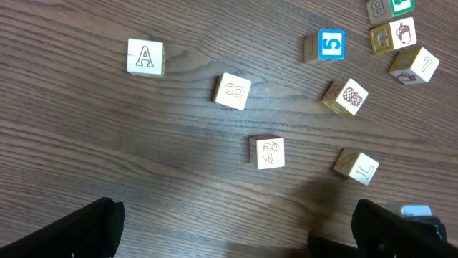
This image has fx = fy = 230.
To come in line with the gripper, the owl cube at x=346, y=96 has to travel across the image to the left.
The white-faced cube at x=266, y=145 sits, compared with the owl cube at x=346, y=96, to the left in the photo.
In image terms, the vertical direction the owl cube at x=346, y=96 must move to reach the white-faced cube at x=266, y=145 is down.
